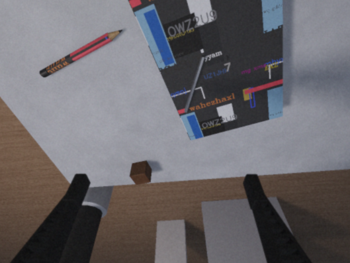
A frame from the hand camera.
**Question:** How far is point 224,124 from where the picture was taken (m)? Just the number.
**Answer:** 0.282

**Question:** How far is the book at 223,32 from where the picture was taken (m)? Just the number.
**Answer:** 0.195

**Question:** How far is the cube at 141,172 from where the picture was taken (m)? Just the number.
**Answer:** 0.365

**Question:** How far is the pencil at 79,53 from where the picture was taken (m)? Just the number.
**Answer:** 0.229

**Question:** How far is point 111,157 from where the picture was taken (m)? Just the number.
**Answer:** 0.378

